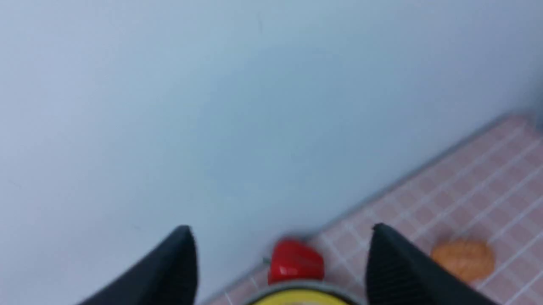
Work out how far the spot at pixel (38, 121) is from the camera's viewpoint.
30.6 cm.
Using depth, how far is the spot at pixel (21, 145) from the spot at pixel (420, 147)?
59.5 cm.
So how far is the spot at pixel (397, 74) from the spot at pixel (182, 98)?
29.7 cm.
